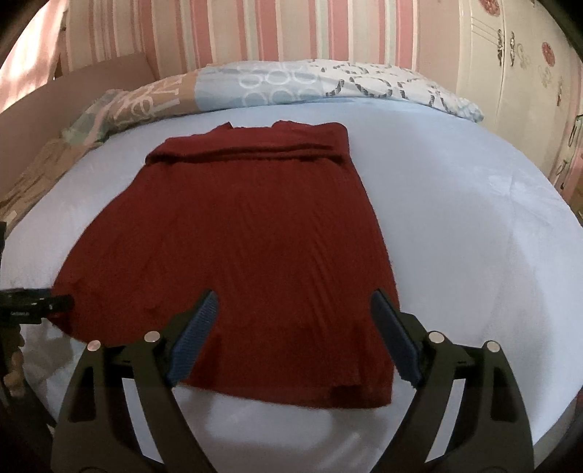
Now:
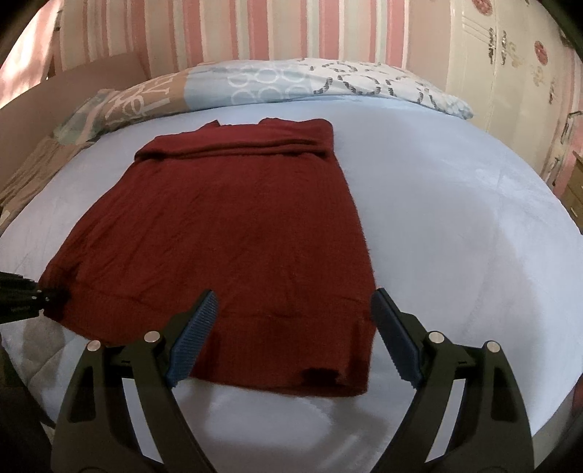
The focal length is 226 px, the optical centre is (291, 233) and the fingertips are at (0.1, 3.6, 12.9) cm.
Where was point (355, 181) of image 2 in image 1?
[372, 188]
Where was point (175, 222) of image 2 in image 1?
[189, 230]
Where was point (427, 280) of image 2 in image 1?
[444, 291]
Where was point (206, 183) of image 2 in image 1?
[219, 188]
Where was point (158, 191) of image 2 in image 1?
[170, 196]
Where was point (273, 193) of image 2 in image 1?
[288, 199]
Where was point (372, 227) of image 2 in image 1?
[392, 236]
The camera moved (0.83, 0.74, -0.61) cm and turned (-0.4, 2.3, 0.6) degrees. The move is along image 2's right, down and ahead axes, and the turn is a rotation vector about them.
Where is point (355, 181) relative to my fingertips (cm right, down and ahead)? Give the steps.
Same point in image 1: (372, 188)
Lens distortion: small
Without the rotation = (372, 188) rotated by (0.4, -2.3, -0.6) degrees = (362, 186)
Disparity in x = 362 - 355 = 7 px, too small to triangulate
Depth by eye: about 31.1 cm
Right of the camera: about 9.2 cm
Down from the camera: about -7.5 cm
From the fingertips = (right, down, depth) - fingertips = (9.2, -7.5, 31.1) - (0.1, 3.6, 12.9) = (9.1, -11.1, 18.2) cm
If I closed now, would that point be between the fingertips? no
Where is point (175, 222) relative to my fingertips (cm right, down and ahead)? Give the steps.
Same point in image 1: (189, 230)
Lens distortion: small
Without the rotation = (189, 230) rotated by (0.4, -2.3, -0.6) degrees = (178, 229)
Disparity in y = 229 - 222 = 7 px, too small to triangulate
Depth by eye: about 23.1 cm
Right of the camera: about -13.1 cm
Down from the camera: about -1.2 cm
From the fingertips = (right, down, depth) - fingertips = (-13.1, -1.2, 23.1) - (0.1, 3.6, 12.9) = (-13.2, -4.8, 10.2) cm
If I closed now, would that point be between the fingertips? no
